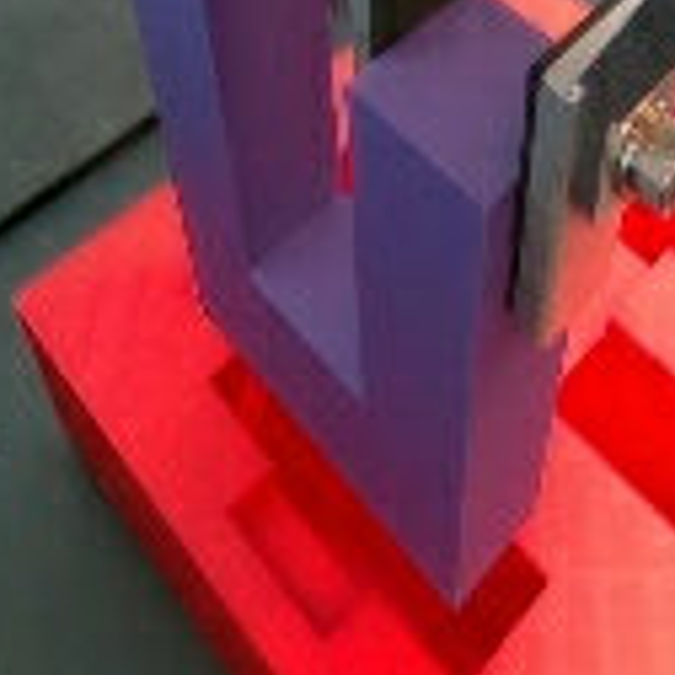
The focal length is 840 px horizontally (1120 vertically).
- Next: depth of point (624,350) minus depth of point (495,543).
[A] 3.1 cm
[B] 0.7 cm
[C] 6.4 cm
[D] 1.5 cm
- C
- How far from the camera would you say point (629,275) is?
[A] 28.0 cm
[B] 44.8 cm
- A
- Checking: how far is point (522,543) from my camera right now?
[A] 7.6 cm
[B] 22.1 cm
[C] 13.0 cm
- B
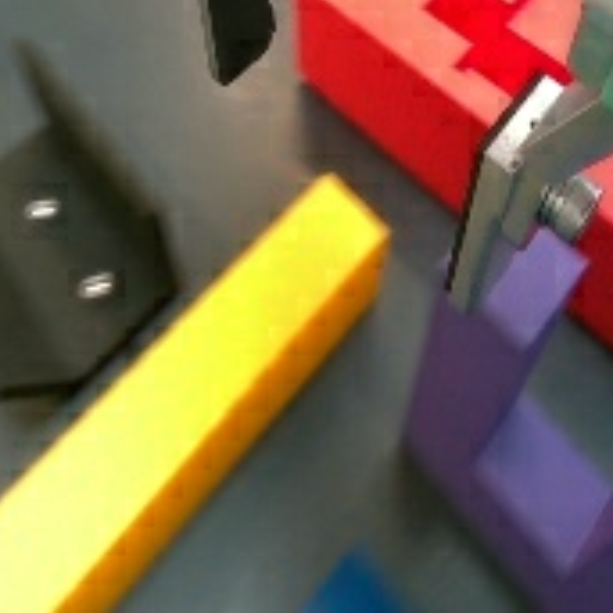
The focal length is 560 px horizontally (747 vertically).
- Next: depth of point (170,84) minus depth of point (177,349).
[A] 2.0 cm
[B] 11.5 cm
[C] 3.6 cm
[D] 6.4 cm
- B
- How far from the camera would you say point (163,155) is?
[A] 129.9 cm
[B] 31.2 cm
[C] 63.7 cm
- B
- Checking: how far is point (471,521) from my camera right now?
[A] 12.3 cm
[B] 3.5 cm
[C] 22.8 cm
[D] 6.6 cm
- C
